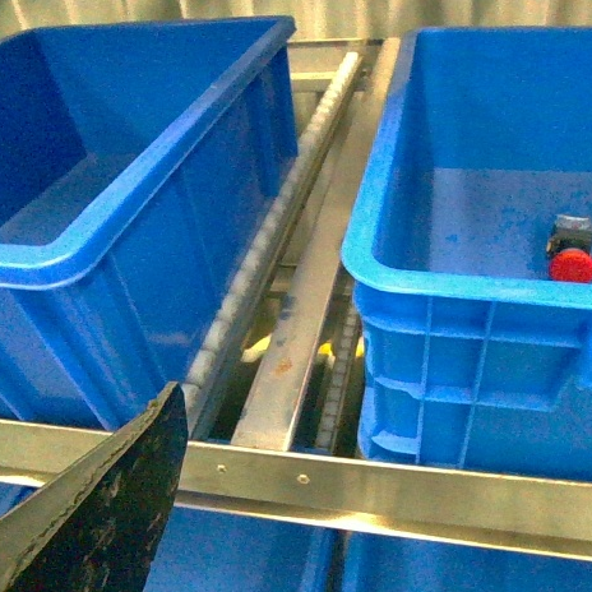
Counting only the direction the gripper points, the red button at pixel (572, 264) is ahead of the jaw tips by 32.7cm.
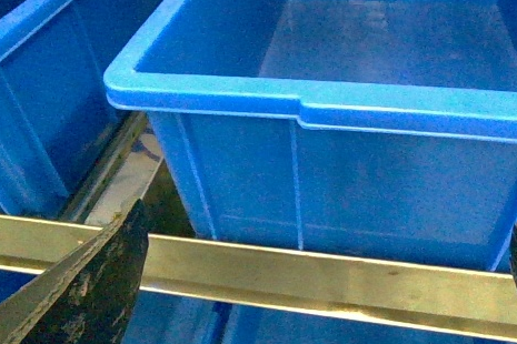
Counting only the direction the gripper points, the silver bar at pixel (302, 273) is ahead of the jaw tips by 15.2cm.
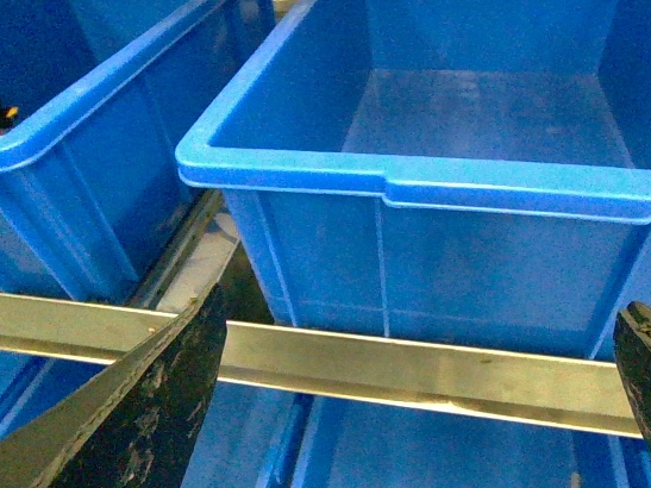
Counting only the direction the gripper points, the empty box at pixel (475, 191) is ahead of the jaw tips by 11.0cm.
